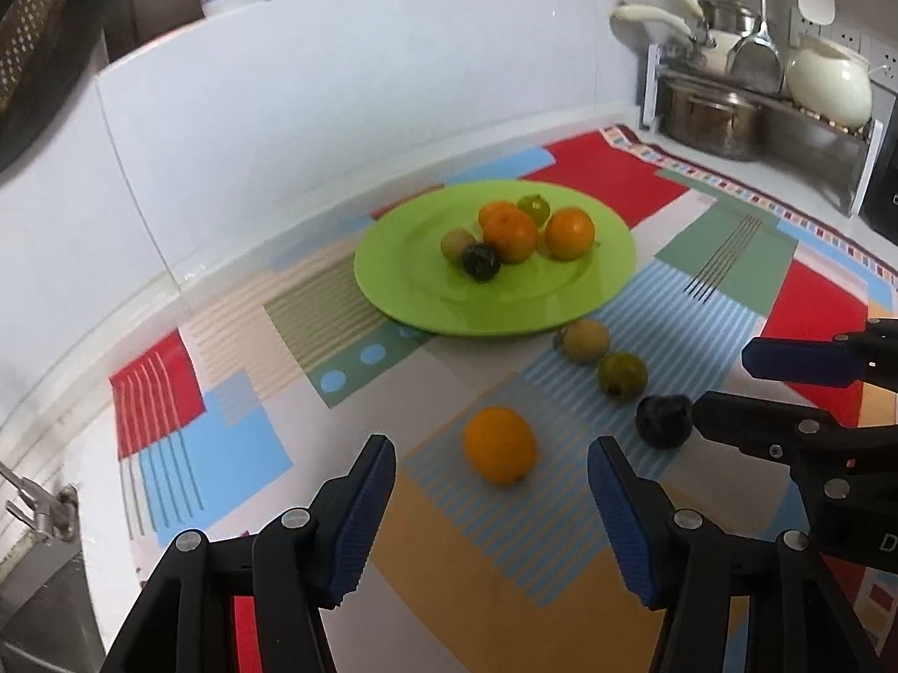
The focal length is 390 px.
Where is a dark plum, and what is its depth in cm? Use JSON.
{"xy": [664, 421], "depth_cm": 17.3}
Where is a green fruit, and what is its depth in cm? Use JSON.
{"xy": [622, 374], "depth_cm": 19.6}
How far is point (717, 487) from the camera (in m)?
0.166
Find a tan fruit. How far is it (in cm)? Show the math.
Pixel: (586, 341)
Edge pixels: (567, 358), (602, 323)
Apparent size = sqrt((602 - 567)^2 + (358 - 323)^2) = 49 px
Actual size: about 2.9 cm
Depth = focal length * actual size / apparent size = 390 * 2.9 / 49 = 23.1 cm
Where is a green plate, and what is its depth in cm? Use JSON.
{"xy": [426, 306], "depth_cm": 25.3}
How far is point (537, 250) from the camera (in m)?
0.306
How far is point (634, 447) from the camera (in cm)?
18.9
